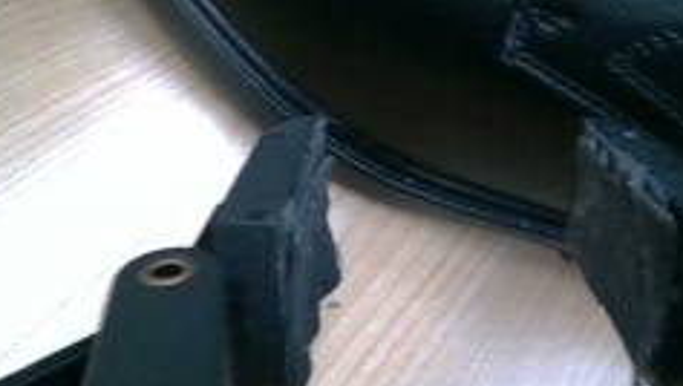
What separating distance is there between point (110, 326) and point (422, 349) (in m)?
0.10

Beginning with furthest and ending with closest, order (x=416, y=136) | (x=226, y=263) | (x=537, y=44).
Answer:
(x=416, y=136) > (x=537, y=44) > (x=226, y=263)

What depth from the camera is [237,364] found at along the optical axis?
0.261 feet

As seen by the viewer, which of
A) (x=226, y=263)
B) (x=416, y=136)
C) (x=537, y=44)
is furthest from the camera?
(x=416, y=136)

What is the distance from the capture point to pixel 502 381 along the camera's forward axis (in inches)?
6.11

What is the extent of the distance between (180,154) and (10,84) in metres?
0.04

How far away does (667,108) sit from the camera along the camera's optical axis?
97 mm

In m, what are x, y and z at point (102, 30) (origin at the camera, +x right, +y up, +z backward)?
(-0.057, 0.039, -0.152)

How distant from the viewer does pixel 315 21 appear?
0.431 ft

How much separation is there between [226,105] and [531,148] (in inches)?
2.97

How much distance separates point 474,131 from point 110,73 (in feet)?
0.28

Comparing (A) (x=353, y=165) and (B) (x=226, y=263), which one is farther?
(A) (x=353, y=165)

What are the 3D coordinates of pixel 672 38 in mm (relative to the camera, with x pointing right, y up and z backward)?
(59, 27, -106)

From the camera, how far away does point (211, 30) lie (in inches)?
5.74

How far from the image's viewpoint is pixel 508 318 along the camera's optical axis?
0.16 meters

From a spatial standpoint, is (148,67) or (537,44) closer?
(537,44)

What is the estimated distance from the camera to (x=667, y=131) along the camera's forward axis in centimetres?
9.7

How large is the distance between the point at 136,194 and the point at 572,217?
3.69 inches

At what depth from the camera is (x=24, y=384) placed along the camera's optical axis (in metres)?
0.07

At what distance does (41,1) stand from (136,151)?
4.3cm

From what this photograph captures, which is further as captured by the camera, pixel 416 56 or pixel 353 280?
pixel 353 280

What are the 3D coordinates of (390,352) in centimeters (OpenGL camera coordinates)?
(1.2, -3.8, -15.0)

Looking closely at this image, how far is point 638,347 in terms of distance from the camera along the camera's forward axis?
0.272ft
